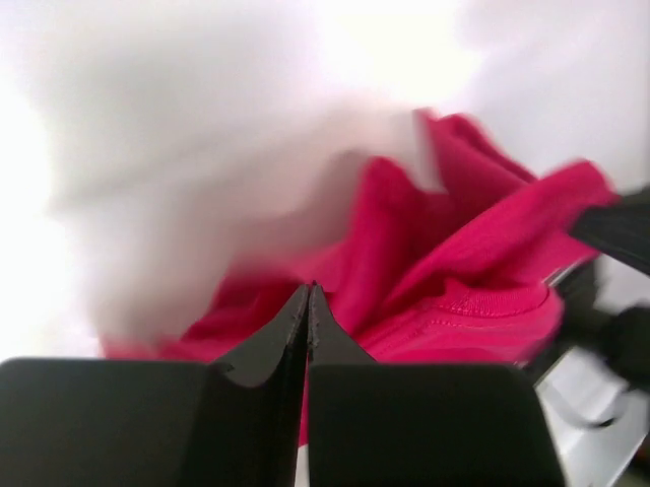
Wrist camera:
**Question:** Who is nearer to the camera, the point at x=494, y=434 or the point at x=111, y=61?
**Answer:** the point at x=494, y=434

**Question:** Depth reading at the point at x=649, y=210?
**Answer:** 14.5 cm

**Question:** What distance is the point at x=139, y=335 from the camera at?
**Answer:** 22.5 cm

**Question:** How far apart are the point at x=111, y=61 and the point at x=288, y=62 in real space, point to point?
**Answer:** 9.6 cm

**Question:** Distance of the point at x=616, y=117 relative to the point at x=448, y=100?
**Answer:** 28.8 cm

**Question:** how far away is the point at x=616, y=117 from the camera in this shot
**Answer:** 46.0 cm

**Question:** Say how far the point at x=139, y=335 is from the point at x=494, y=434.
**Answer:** 23.0 cm

